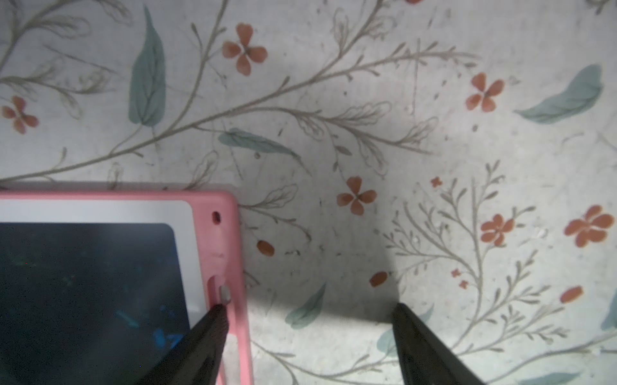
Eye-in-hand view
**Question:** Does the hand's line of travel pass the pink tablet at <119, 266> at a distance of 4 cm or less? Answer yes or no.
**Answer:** no

